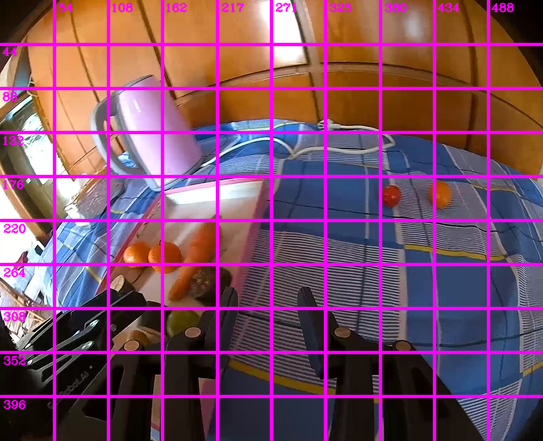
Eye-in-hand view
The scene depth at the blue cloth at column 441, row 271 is 0.15 meters.
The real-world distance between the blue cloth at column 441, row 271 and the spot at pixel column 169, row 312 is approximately 0.27 meters.
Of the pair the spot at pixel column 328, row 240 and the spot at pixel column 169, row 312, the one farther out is the spot at pixel column 328, row 240.
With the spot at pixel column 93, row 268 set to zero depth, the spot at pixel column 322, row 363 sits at -0.21 meters.
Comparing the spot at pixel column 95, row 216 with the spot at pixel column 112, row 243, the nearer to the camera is the spot at pixel column 112, row 243.
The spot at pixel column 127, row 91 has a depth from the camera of 0.24 meters.
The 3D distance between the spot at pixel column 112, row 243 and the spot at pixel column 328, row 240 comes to 0.37 meters.
